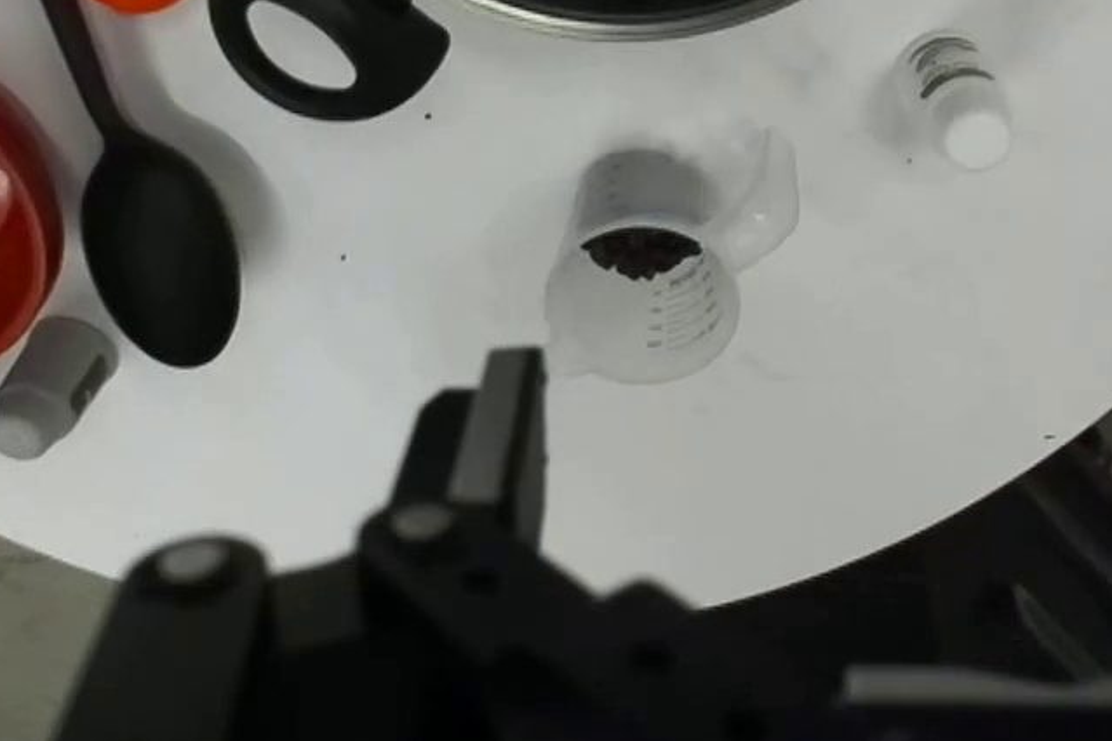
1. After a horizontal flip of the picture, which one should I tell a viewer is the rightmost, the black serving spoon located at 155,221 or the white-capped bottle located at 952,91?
the black serving spoon
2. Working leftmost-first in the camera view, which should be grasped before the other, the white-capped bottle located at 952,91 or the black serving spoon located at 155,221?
the black serving spoon
